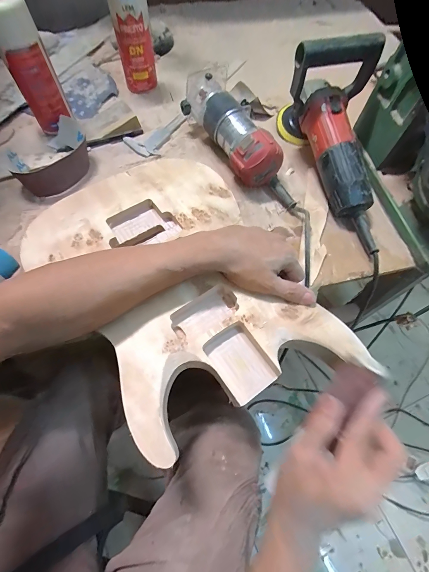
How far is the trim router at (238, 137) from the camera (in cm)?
48.3
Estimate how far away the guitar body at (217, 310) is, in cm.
36.1
